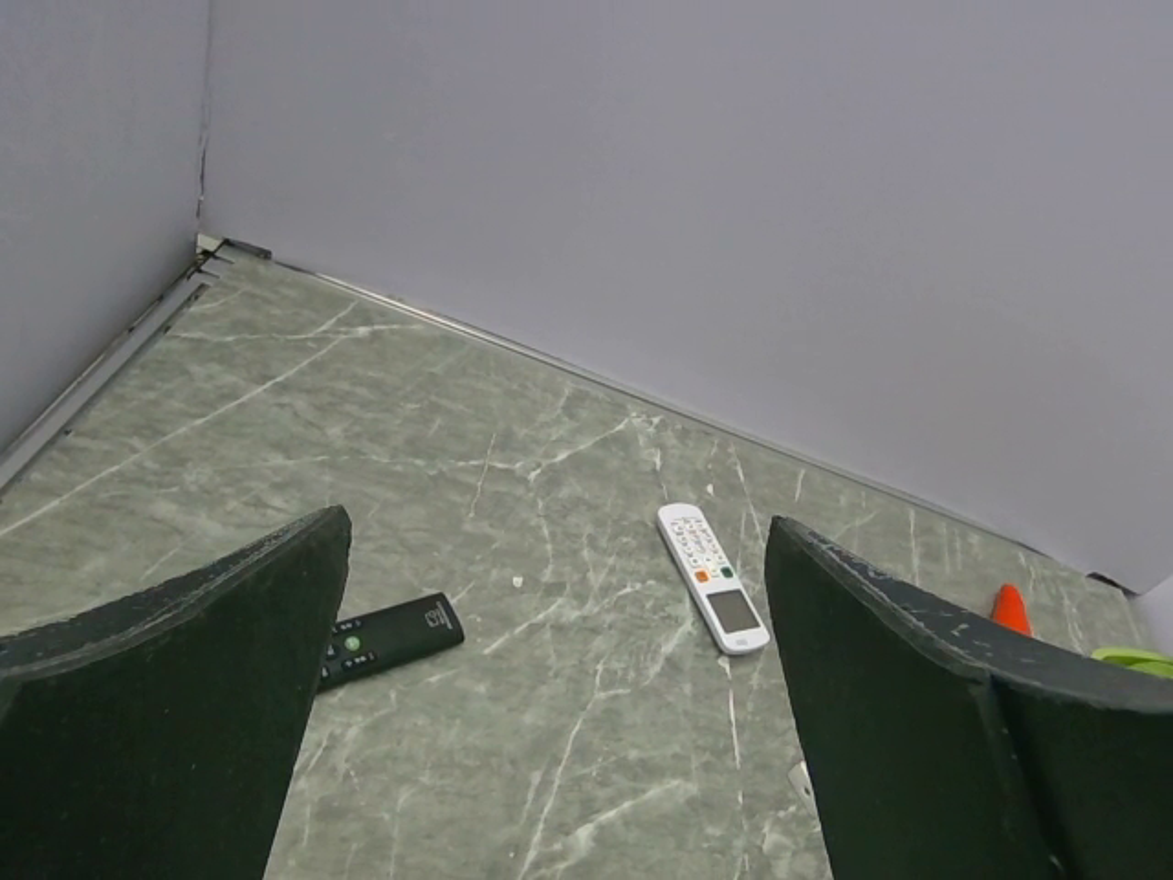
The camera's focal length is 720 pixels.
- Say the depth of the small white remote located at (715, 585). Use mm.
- approx. 592 mm
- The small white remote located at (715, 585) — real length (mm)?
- approx. 144 mm
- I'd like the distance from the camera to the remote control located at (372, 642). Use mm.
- approx. 449 mm
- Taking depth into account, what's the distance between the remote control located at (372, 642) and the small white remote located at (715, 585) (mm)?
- approx. 280 mm
